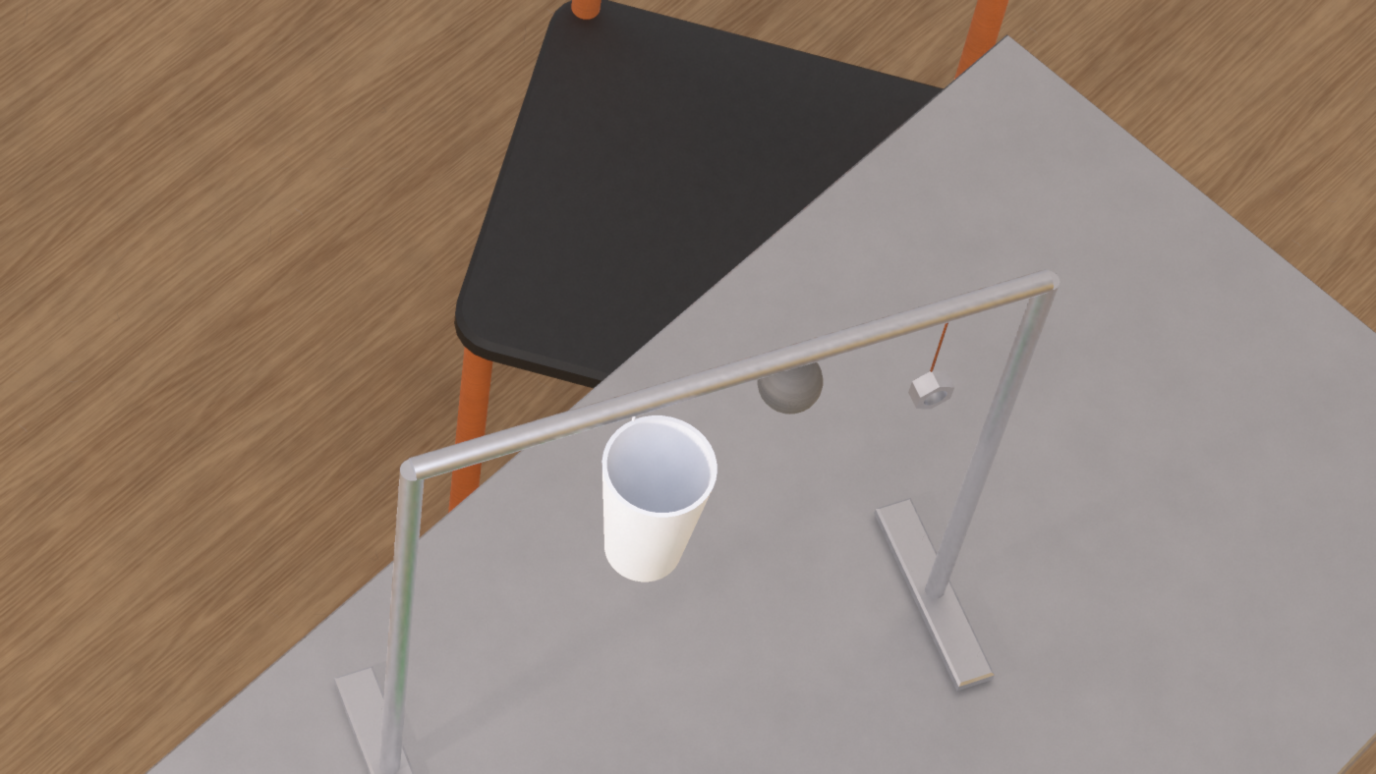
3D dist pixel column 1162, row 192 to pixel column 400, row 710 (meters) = 0.83
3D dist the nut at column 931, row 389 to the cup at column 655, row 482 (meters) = 0.20
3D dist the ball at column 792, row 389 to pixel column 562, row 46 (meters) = 1.24
